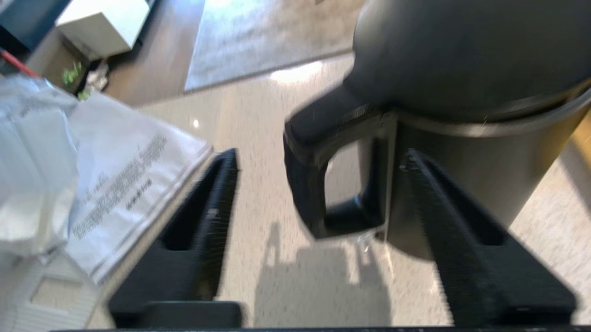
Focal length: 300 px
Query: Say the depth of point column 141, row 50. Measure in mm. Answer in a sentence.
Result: The camera is separated from point column 141, row 50 by 2532 mm.
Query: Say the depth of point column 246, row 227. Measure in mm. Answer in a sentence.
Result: The camera is separated from point column 246, row 227 by 345 mm.
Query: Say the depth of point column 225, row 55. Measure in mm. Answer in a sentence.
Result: The camera is separated from point column 225, row 55 by 2109 mm.
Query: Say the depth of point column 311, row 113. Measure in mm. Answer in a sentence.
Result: The camera is separated from point column 311, row 113 by 154 mm.
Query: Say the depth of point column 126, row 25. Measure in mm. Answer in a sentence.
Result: The camera is separated from point column 126, row 25 by 2382 mm.
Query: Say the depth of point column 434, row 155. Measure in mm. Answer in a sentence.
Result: The camera is separated from point column 434, row 155 by 151 mm.
